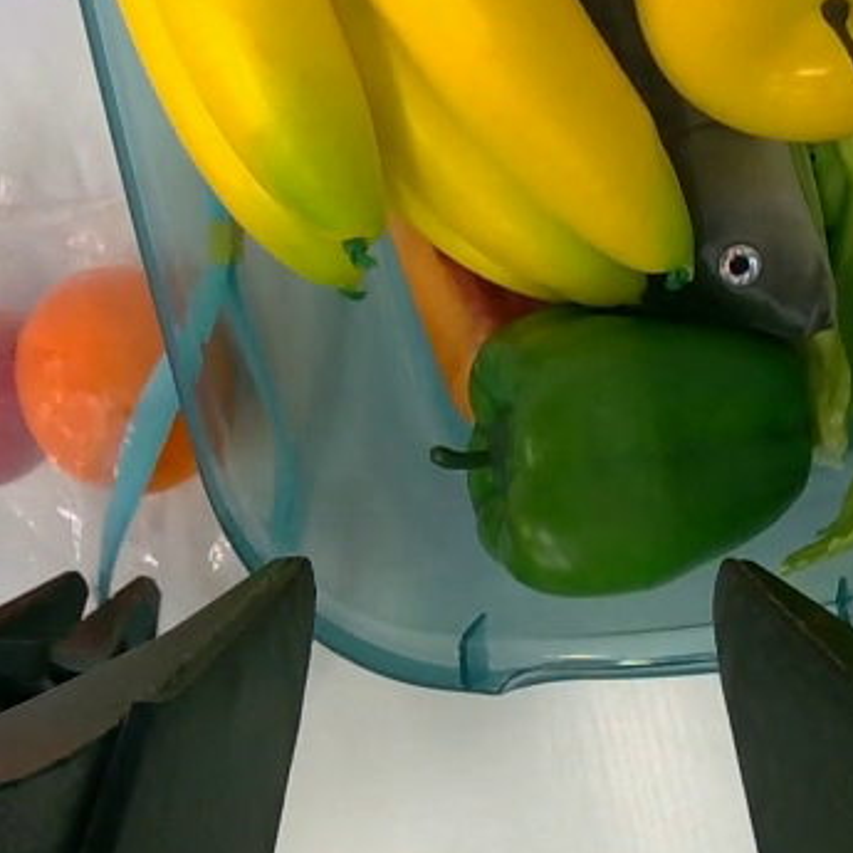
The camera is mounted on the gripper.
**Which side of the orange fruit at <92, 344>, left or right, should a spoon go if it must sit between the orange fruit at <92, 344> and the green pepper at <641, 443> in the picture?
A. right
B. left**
A. right

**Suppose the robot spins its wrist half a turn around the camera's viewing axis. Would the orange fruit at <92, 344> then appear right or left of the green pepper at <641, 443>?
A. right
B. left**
A. right

